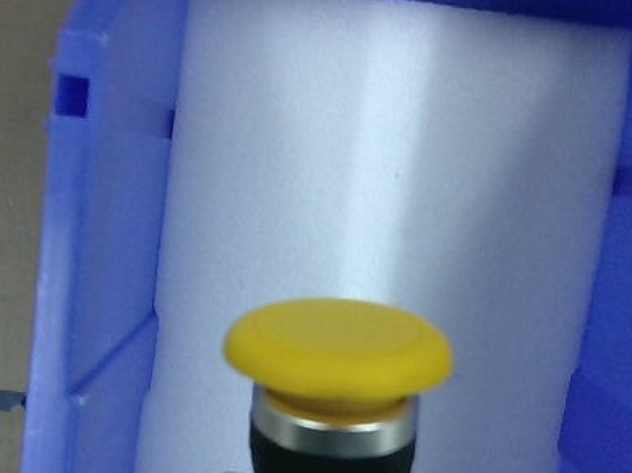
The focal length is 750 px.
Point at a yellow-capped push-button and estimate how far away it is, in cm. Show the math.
Pixel: (342, 353)
Opposite edges: (226, 356), (451, 356)
Span in the image = 451 − 226 = 225 px
True span ≈ 4.2 cm
Depth = focal length × true span ÷ span in the image = 750 × 4.2 ÷ 225 = 14.0 cm
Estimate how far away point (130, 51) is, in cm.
21.7
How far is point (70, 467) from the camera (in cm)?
20.9
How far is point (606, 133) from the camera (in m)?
0.29
